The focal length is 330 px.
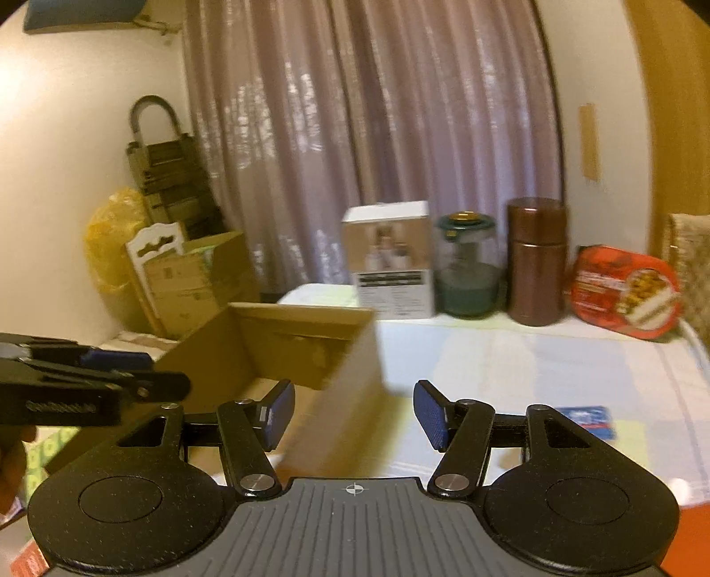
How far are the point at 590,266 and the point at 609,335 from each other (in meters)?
0.12

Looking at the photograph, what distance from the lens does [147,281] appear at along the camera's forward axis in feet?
3.96

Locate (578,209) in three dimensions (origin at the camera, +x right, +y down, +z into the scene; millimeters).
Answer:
(774, -338, 924)

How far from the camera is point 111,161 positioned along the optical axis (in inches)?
49.12

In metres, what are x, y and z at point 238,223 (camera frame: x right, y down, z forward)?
(-0.680, -0.497, 1.837)

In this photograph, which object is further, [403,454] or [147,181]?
[147,181]

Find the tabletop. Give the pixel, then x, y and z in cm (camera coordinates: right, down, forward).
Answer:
[510,355], at (22.3, 6.9, 43.5)

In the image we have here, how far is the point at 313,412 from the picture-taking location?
0.763ft

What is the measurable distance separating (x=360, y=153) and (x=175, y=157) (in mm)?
1118

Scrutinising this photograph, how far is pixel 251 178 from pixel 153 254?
0.68 m

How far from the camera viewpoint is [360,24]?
1.04m

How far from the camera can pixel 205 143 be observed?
1.68 metres

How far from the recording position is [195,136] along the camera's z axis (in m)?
1.68

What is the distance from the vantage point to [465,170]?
122.3 centimetres

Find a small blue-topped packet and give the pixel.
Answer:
[586,420]

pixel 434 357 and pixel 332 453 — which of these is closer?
pixel 332 453

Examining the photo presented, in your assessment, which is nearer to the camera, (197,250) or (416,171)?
(197,250)

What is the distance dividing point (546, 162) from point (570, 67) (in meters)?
0.46

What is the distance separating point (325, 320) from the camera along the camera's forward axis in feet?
1.25
